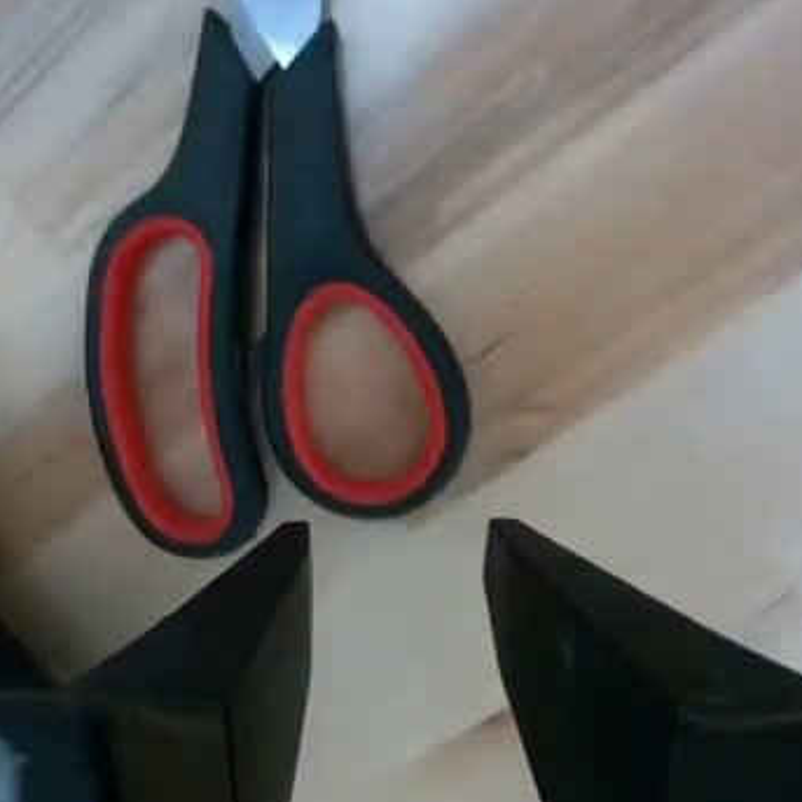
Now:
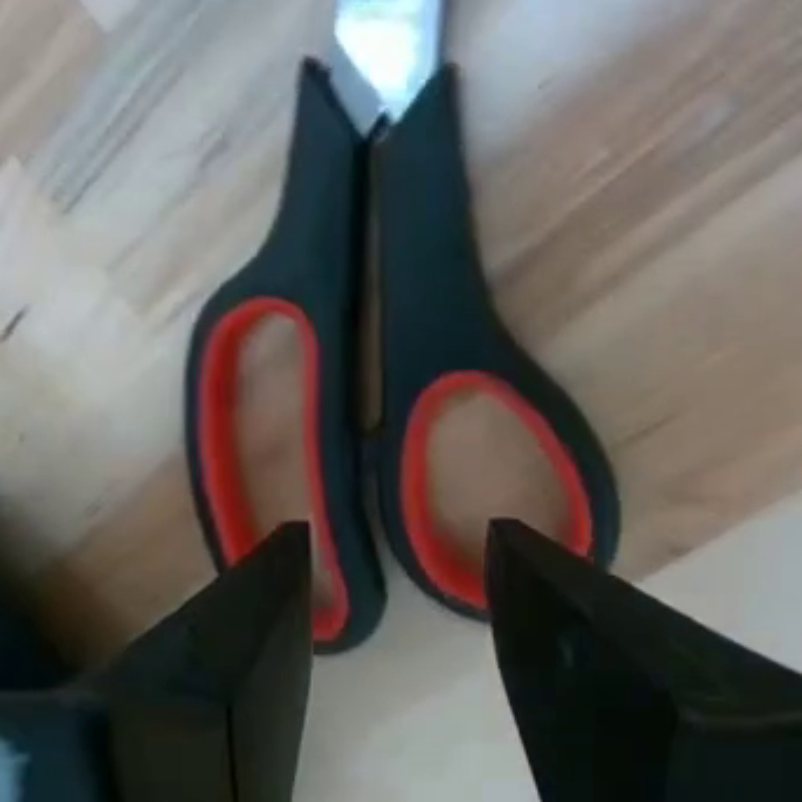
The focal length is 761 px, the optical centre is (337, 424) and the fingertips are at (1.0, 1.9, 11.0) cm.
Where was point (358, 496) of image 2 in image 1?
[245, 407]
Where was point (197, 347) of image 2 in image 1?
[100, 266]
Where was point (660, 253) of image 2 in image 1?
[500, 195]
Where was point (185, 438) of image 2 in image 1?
[85, 356]
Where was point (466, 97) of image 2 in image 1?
[345, 52]
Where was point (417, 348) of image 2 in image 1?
[300, 268]
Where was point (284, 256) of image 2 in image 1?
[184, 183]
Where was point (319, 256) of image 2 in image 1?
[215, 185]
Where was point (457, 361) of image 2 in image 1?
[332, 276]
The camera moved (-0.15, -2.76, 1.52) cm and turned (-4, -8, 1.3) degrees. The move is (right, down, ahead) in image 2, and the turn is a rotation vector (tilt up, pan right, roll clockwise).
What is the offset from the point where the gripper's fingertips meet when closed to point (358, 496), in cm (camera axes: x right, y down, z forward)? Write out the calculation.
Match in image 1: (245, 407)
Lens distortion: small
Without the rotation = (245, 407) rotated by (4, 8, -1.3) degrees = (351, 355)
Disparity in y = 355 − 496 = -141 px
Pixels from centre = 355 − 424 = -69 px
Depth = (focal length × move down − pixels from centre × move ahead) / disparity = (761 × (-2.76) − (-69) × 1.52) / (-141) = (-2100.36 − (-104.88)) / (-141) = -1995.48 / (-141) = 14.2 cm
Right of the camera = (x − centre x) × depth / focal length = (358 − 337) × 14.2 / 761 = 0.4 cm
Down from the camera = (y − centre y) × depth / focal length = (496 − 424) × 14.2 / 761 = 1.3 cm
Offset = (right, down, depth) − fingertips = (0.4, 1.3, 14.2) − (1.0, 1.9, 11.0) = (-0.6, -0.6, 3.2) cm
Would closing now pinch that exact spot? no
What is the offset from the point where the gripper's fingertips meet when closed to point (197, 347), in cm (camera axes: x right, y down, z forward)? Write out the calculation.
Match in image 1: (100, 266)
Lens distortion: small
Without the rotation = (100, 266) rotated by (4, 8, -1.3) degrees = (206, 220)
Disparity in y = 220 − 347 = -127 px
Pixels from centre = 220 − 424 = -204 px
Depth = (focal length × move down − pixels from centre × move ahead) / disparity = (761 × (-2.76) − (-204) × 1.52) / (-127) = (-2100.36 − (-310.08)) / (-127) = -1790.28 / (-127) = 14.1 cm
Right of the camera = (x − centre x) × depth / focal length = (197 − 337) × 14.1 / 761 = -2.6 cm
Down from the camera = (y − centre y) × depth / focal length = (347 − 424) × 14.1 / 761 = -1.4 cm
Offset = (right, down, depth) − fingertips = (-2.6, -1.4, 14.1) − (1.0, 1.9, 11.0) = (-3.6, -3.3, 3.1) cm
Would closing now pinch that exact spot? no
